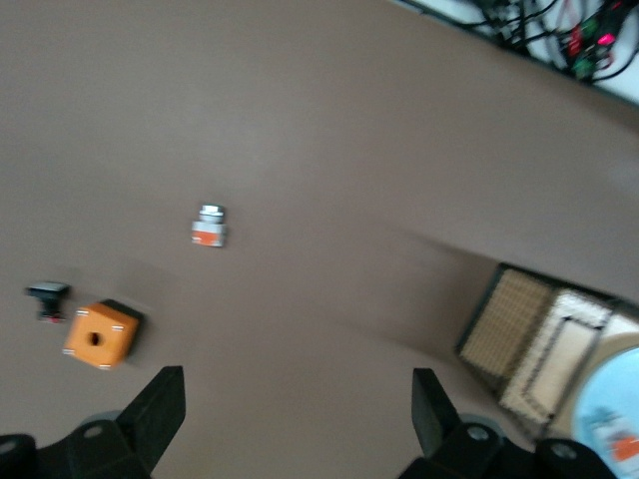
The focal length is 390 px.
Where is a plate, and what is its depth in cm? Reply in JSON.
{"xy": [604, 413], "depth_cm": 42.9}
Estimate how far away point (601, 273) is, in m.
0.58
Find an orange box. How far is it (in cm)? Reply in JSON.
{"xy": [101, 336], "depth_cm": 57.3}
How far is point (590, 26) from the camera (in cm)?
52.7
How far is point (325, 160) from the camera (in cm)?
59.1
